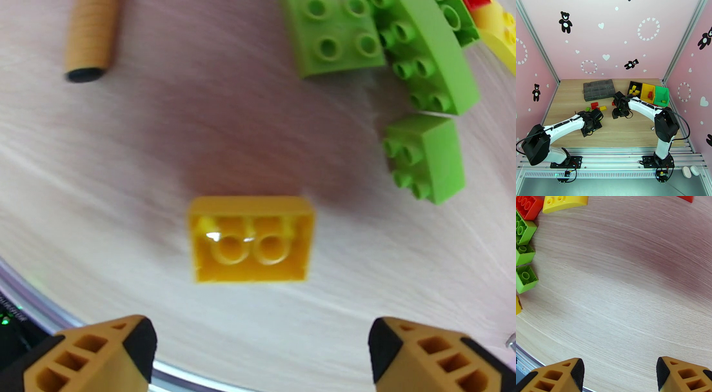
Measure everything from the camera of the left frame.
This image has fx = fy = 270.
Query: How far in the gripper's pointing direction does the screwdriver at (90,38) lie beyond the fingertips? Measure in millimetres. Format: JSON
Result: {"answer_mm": 36}
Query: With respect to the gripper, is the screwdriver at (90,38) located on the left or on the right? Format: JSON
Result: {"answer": "left"}
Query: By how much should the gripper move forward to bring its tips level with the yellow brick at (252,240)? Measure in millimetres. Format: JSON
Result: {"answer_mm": 29}
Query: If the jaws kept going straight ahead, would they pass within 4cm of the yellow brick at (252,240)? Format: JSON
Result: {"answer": true}
